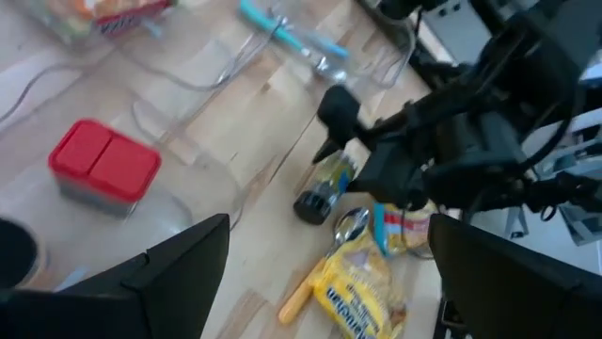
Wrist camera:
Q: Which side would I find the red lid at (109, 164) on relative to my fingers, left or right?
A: Left
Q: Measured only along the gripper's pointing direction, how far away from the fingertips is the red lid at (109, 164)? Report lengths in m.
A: 0.117m
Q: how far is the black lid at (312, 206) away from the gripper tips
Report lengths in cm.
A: 26.2cm
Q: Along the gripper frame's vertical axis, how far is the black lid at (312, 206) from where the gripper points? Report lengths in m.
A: Down by 0.110m
